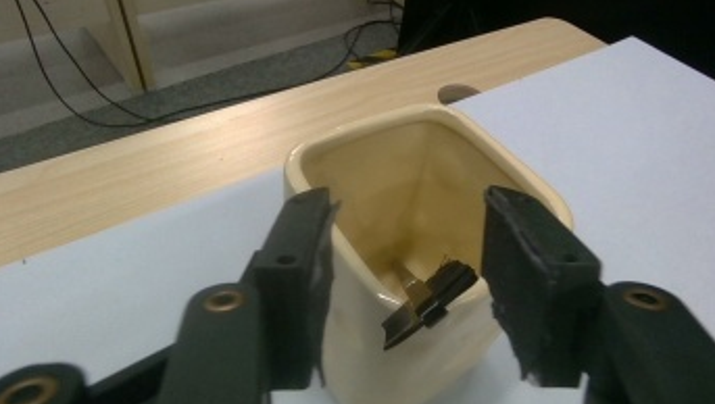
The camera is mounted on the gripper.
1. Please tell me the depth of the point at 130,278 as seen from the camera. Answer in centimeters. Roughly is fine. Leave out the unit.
24
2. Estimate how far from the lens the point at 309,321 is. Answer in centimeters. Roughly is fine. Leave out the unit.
8
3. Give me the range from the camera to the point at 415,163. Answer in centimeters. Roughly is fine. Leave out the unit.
20
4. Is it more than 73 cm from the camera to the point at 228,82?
Yep.
